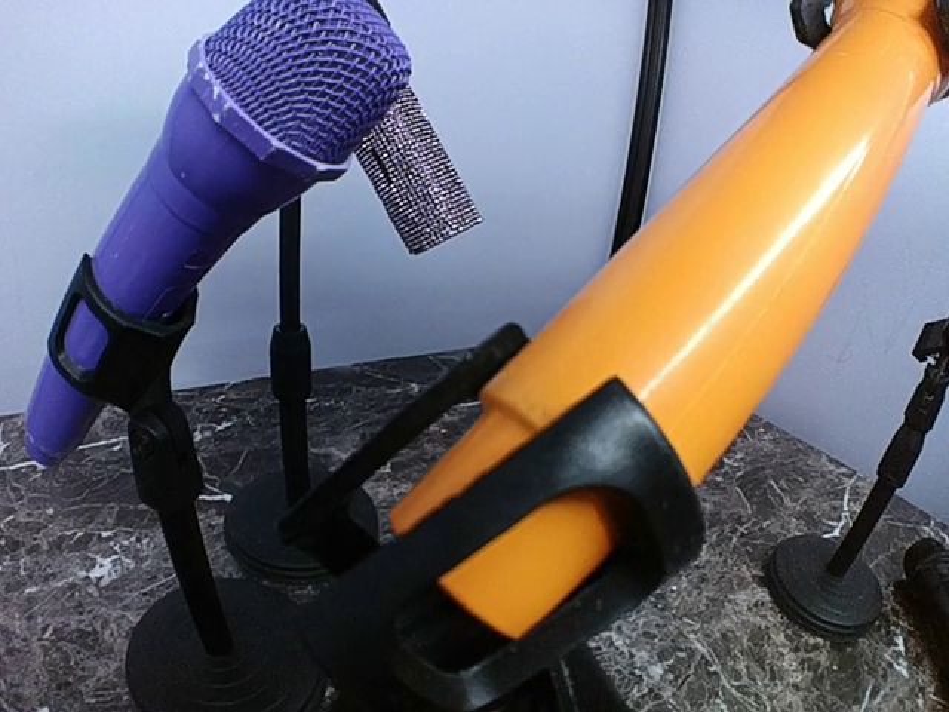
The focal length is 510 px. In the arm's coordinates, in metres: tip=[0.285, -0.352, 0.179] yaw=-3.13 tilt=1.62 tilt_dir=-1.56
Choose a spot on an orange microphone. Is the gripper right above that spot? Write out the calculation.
Orange microphone: at (703, 307)
Going straight down, the gripper lands at: (474, 628)
Gap right in the picture ≈ 0.020 m
Gap up in the picture ≈ -0.010 m, ignoring height (the point only appears above the landing spot because of the viewpoint)
Picture right, in the arm's axes = (cos(yaw), sin(yaw)) = (cos(-3.13), sin(-3.13)) = (-1.000, -0.012)
Picture up, in the arm's axes = (-sin(yaw), cos(yaw)) = (0.012, -1.000)
Move = gap right × picture right + gap up × picture up = 0.020 × (-1.000, -0.012) + (-0.010) × (0.012, -1.000) = (-0.020, 0.010) m
Goal = tip + move = (0.285, -0.352) + (-0.020, 0.010) = (0.265, -0.342) m
Length of the move = √((-0.020)² + 0.010²) = 0.022 m
Lined up (within 0.02 m)? 0.022 ≥ 0.02, so no
